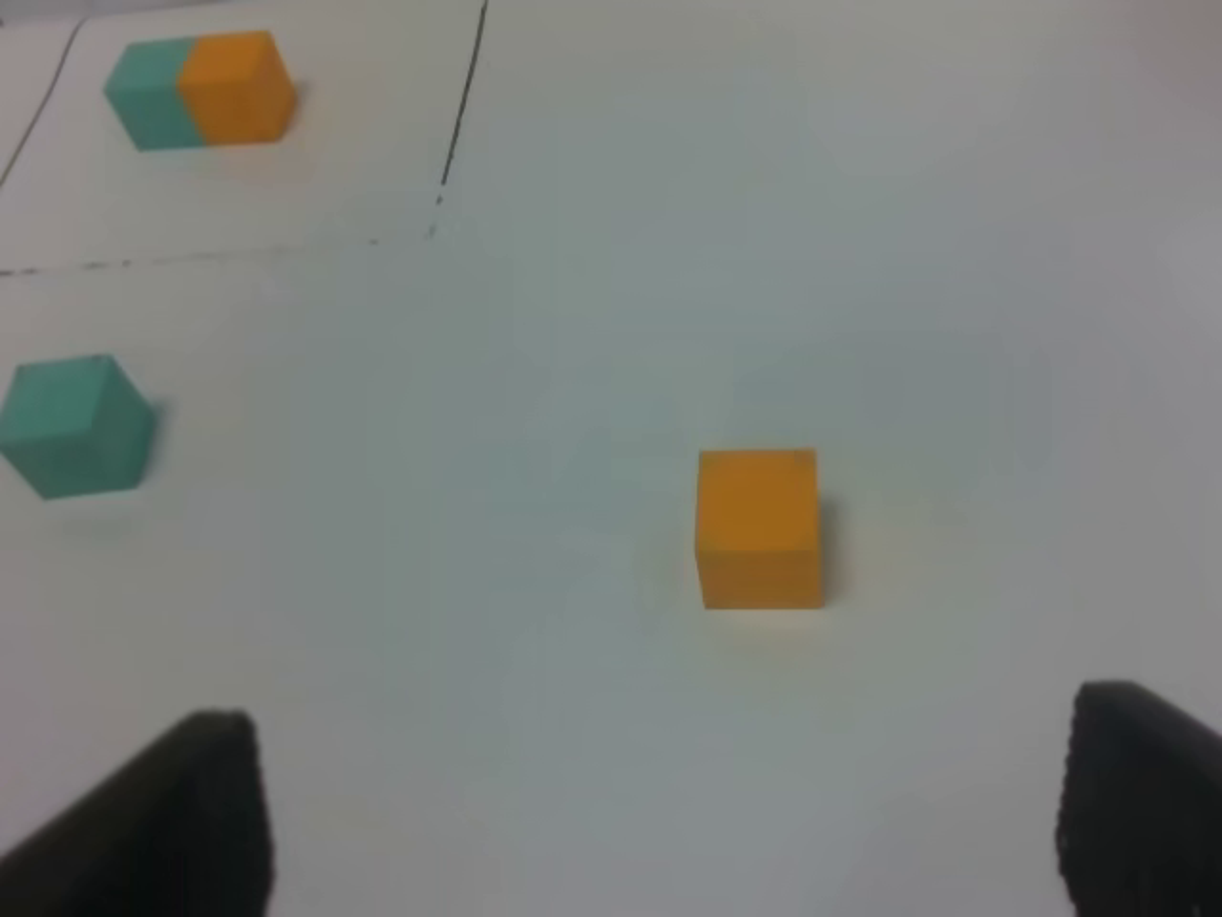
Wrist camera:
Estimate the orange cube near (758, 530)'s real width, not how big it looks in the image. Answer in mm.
40 mm
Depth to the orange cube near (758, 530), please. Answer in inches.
15.0 in
